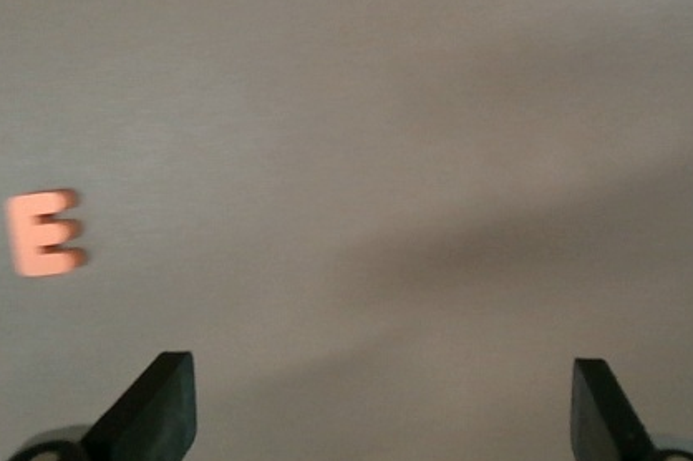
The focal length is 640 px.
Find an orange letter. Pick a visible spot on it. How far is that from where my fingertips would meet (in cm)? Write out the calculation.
Where the fingertips would meet: pixel (384, 389), depth ≈ 16.4 cm
Orange letter: pixel (38, 234), depth ≈ 24.2 cm
Ahead = object depth - fingertip depth = 24.2 - 16.4 = 7.8 cm
Right of the fingertips ≈ -13.6 cm
Down from the fingertips ≈ -2.9 cm
Distance = √(ahead² + right² + down²) = √(7.8² + (-13.6)² + (-2.9)²) = 15.9 cm
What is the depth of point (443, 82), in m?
0.247
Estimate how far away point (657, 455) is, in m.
0.109
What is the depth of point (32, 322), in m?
0.252
